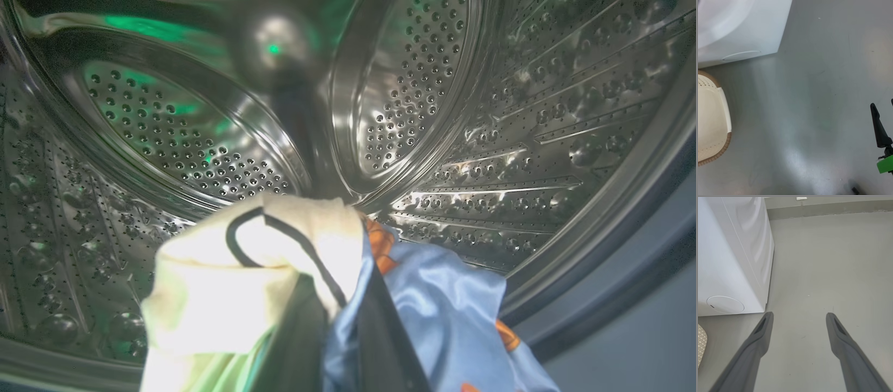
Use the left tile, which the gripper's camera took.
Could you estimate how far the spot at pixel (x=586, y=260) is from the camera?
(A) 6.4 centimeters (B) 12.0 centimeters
(B)
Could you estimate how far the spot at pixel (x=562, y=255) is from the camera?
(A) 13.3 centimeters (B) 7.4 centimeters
(A)
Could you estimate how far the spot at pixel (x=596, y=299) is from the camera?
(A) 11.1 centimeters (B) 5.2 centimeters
(A)
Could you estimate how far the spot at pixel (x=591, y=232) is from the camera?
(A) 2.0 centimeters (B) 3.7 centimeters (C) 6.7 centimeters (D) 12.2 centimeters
(D)
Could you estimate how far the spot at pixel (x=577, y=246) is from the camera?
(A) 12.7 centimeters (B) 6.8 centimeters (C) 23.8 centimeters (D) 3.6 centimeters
(A)
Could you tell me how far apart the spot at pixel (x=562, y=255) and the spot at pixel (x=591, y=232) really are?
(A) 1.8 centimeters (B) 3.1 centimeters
(A)
